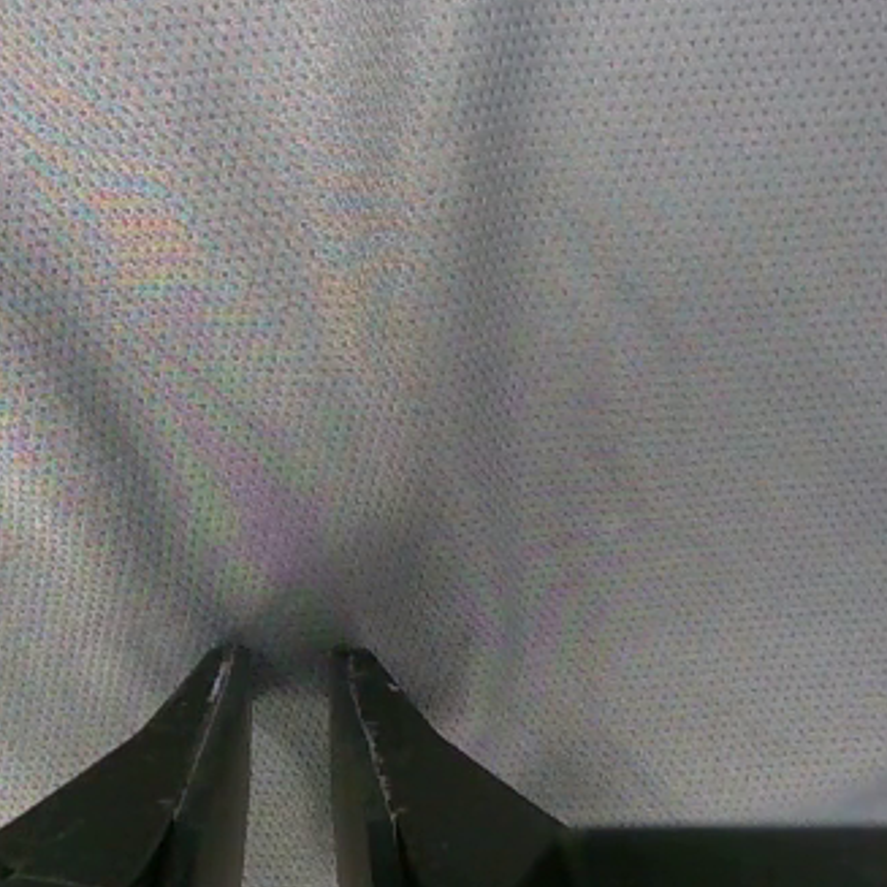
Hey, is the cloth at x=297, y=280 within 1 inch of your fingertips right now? nope
